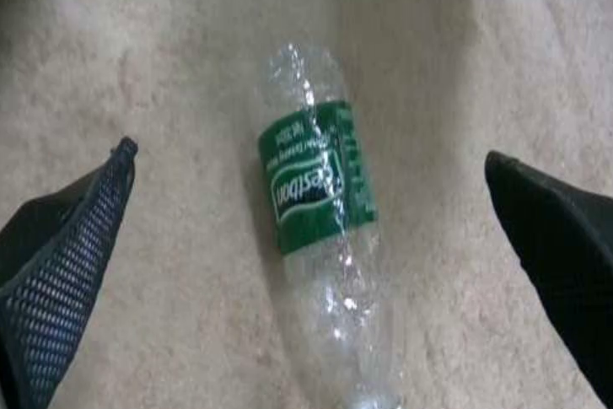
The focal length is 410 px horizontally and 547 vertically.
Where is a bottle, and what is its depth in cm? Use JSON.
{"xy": [321, 198], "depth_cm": 21.9}
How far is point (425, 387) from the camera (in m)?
0.28
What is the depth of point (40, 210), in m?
0.10
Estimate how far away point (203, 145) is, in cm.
25.6
